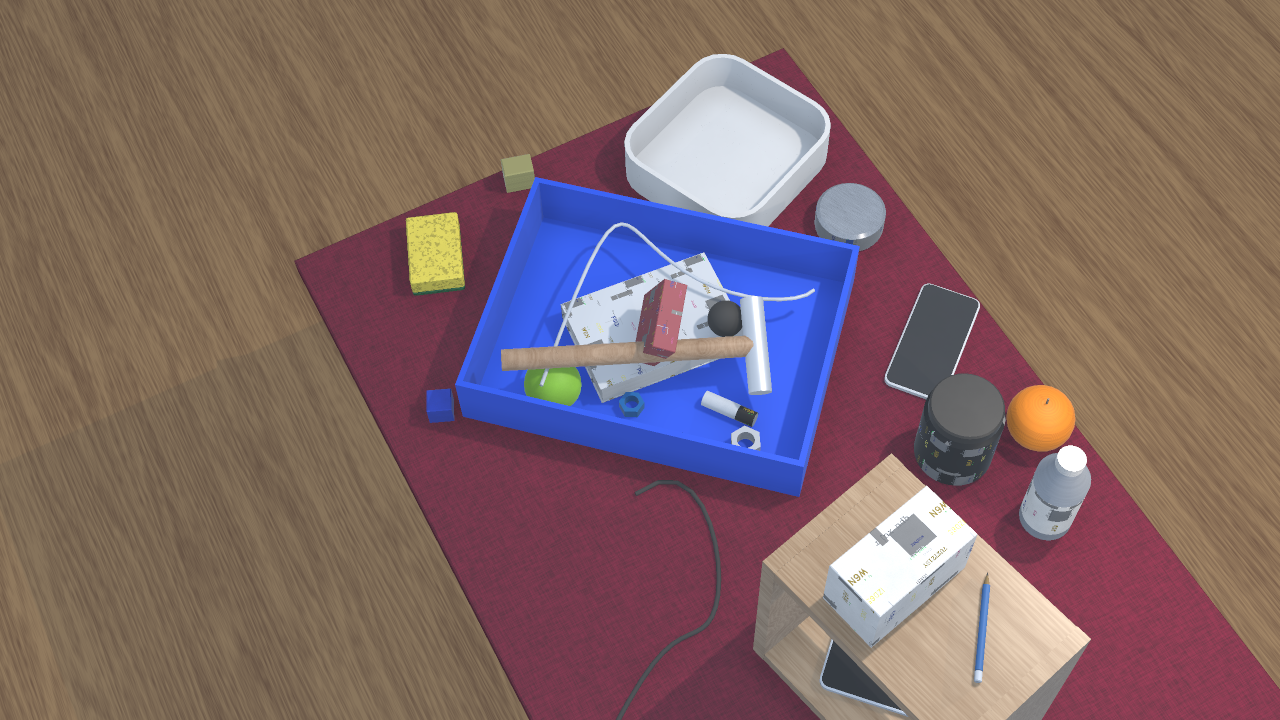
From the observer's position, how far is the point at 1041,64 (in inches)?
116.08

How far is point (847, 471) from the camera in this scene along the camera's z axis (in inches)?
71.41

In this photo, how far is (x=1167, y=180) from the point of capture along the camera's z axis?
9.214 ft

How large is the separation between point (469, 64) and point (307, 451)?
2.742ft

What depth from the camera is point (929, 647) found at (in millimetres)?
1460

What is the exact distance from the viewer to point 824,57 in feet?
9.74

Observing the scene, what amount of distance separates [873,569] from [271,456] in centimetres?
140.4

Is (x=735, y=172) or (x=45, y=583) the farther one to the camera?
(x=45, y=583)

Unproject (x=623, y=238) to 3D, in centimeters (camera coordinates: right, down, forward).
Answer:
(-2.0, -15.0, 198.0)

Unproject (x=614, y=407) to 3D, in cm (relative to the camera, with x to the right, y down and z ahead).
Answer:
(-3.0, 5.5, 185.9)

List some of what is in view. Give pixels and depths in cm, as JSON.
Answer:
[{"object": "can", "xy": [850, 215], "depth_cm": 195.1}, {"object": "jar", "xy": [959, 429], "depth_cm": 171.1}]

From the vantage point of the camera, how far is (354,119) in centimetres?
292.0

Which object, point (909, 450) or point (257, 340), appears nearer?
point (909, 450)

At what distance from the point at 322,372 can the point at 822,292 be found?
3.408 ft

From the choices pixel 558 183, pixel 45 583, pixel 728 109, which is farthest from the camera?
pixel 45 583

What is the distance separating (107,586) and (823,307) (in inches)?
48.92

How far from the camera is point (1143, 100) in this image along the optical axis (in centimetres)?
290.0

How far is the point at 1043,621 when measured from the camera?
4.824 feet
